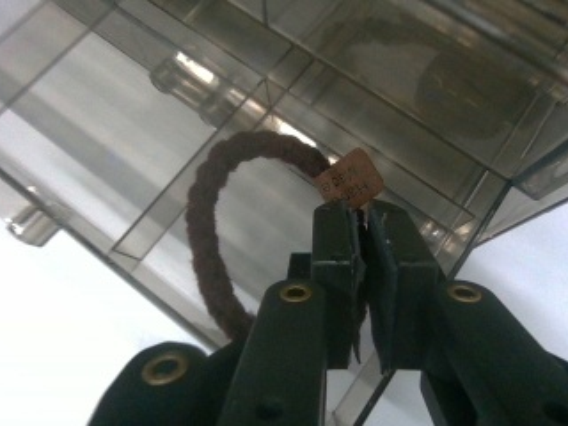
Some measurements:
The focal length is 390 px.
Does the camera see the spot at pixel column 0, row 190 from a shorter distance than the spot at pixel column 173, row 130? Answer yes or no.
Yes.

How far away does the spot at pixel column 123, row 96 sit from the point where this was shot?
17.7 cm or so.

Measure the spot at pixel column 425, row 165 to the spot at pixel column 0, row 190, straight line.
Approximately 14.7 cm.

